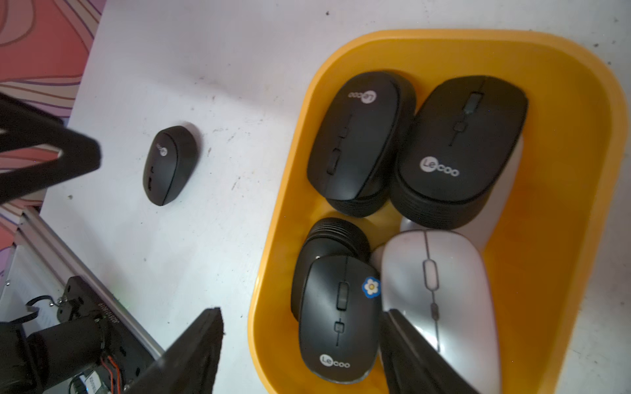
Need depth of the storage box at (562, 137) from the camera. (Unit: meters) 0.125 meters.
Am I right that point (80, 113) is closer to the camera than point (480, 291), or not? No.
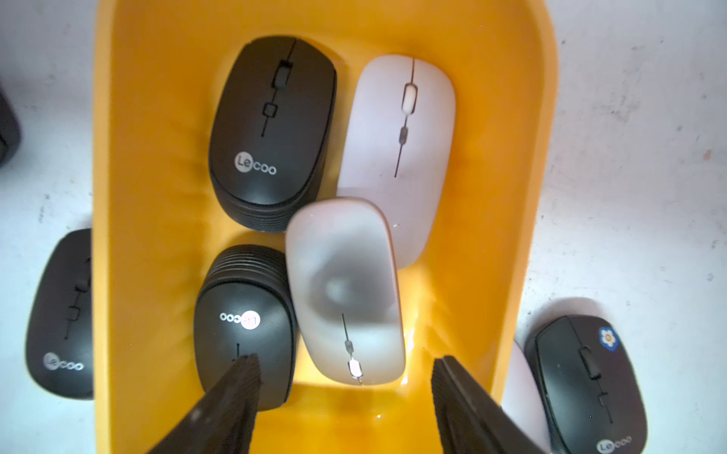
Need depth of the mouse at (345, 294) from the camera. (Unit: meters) 0.132 meters.
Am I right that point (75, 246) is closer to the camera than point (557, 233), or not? Yes.
